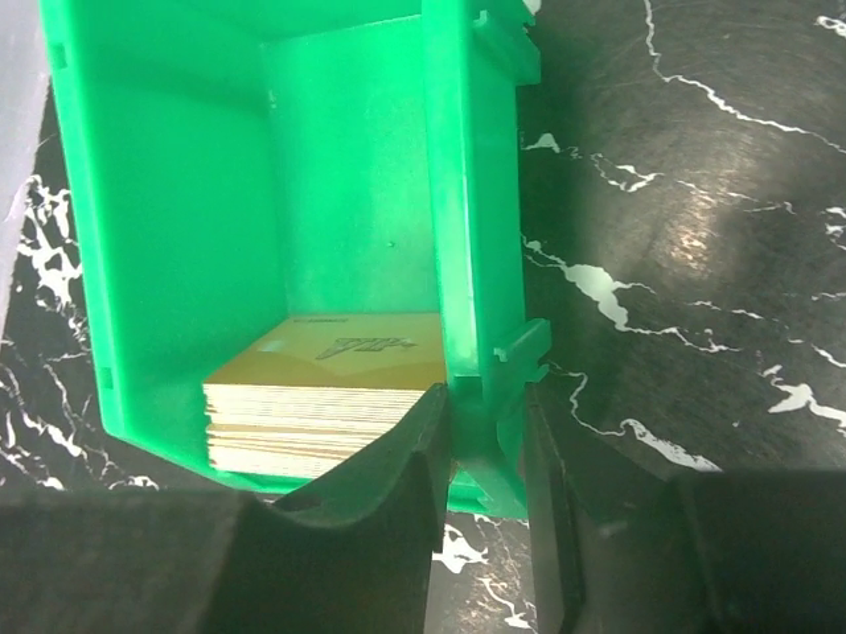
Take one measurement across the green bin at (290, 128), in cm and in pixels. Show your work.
Physical size ≈ 12.7 cm
Edges: (82, 258), (520, 258)
Size in the image = 520 - 82 = 438 px
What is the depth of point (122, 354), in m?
0.168
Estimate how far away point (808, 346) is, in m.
0.173
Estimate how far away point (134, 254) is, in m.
0.172
